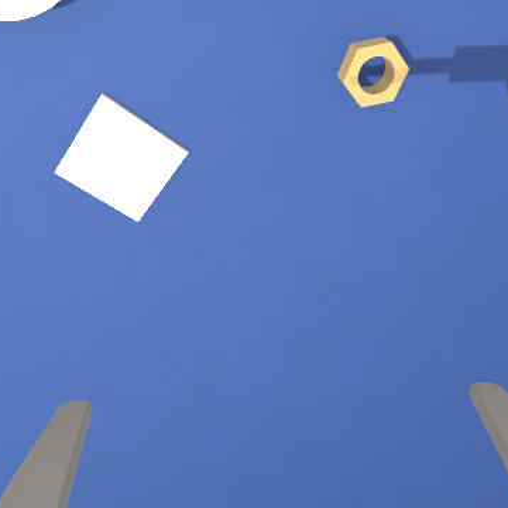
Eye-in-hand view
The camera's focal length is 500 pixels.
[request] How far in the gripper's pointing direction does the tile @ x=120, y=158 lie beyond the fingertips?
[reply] 10.7 inches
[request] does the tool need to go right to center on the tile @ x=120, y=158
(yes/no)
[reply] No
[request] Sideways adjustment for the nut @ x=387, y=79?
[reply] Right: 3.9 inches
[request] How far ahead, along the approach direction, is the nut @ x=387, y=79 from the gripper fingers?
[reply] 10.6 inches
